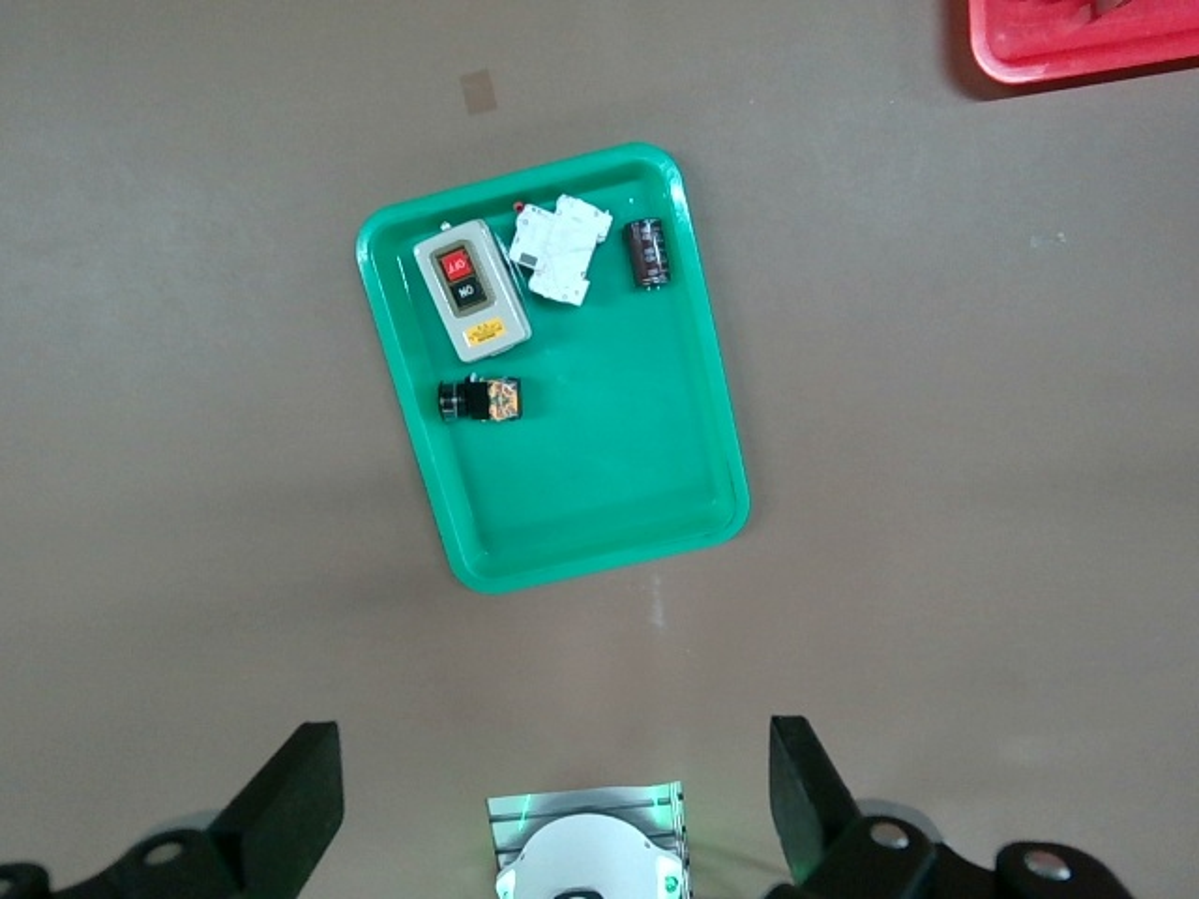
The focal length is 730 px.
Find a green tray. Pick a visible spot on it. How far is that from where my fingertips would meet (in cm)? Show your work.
Where the fingertips would meet: pixel (559, 732), depth ≈ 16.4 cm
Green tray: pixel (619, 469), depth ≈ 63.4 cm
Forward = object depth − fingertip depth = 63.4 − 16.4 = 47.0 cm
Right of the fingertips ≈ 2.2 cm
Down from the fingertips ≈ -5.2 cm
Straight-line distance = √(forward² + right² + down²) = √(47.0² + 2.2² + (-5.2)²) = 47.3 cm
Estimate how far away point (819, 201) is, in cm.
58.5
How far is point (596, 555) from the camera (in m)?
0.63
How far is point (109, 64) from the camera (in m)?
0.57
